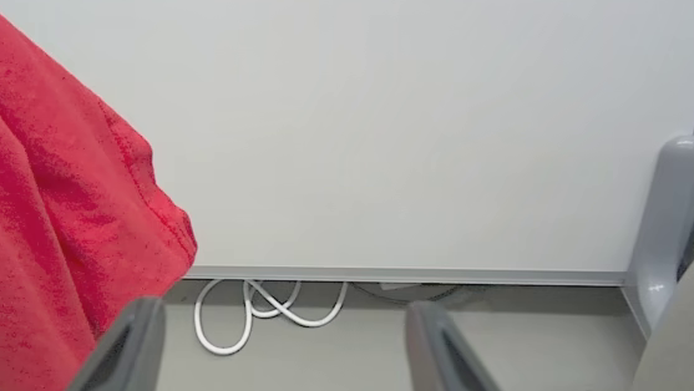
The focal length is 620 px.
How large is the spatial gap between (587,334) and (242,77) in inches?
19.35

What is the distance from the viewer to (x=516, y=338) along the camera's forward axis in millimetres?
732

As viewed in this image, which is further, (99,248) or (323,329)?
(323,329)

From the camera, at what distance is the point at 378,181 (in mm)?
670

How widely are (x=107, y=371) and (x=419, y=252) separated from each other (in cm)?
63.6

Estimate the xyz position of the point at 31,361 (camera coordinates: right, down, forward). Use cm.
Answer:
(-10.5, 5.5, 18.9)

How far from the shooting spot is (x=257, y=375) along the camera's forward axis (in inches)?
27.04

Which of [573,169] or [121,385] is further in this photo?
[573,169]

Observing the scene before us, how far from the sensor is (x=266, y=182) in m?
0.680

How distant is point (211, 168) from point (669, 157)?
1.522 ft

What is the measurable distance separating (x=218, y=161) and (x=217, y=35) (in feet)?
0.440

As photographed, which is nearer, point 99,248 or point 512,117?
point 99,248

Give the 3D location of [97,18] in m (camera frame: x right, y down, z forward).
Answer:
(-0.244, -0.173, 0.604)

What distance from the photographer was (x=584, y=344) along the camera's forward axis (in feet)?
2.354

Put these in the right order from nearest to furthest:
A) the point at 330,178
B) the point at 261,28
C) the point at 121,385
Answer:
the point at 121,385, the point at 261,28, the point at 330,178

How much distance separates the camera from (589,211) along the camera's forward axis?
667mm

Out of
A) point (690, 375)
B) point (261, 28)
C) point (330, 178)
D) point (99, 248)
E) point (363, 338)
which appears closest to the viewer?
point (99, 248)

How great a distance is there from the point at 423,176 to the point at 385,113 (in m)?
0.080

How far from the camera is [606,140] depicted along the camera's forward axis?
0.628 m

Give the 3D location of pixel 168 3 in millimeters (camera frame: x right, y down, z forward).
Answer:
(-170, -180, 594)

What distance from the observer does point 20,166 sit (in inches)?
7.53

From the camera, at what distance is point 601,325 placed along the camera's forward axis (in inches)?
29.23

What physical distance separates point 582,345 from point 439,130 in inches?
12.26
